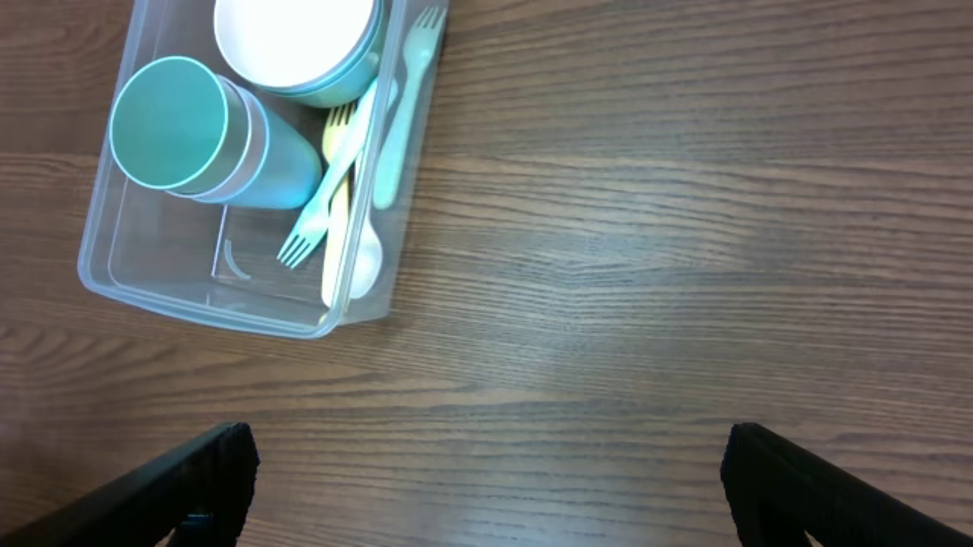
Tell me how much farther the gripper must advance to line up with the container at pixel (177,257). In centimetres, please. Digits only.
25.9
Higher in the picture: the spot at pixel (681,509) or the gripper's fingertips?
the gripper's fingertips
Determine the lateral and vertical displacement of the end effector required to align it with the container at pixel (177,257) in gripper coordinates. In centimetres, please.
22.7 left / 6.9 down
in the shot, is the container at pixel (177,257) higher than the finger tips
yes
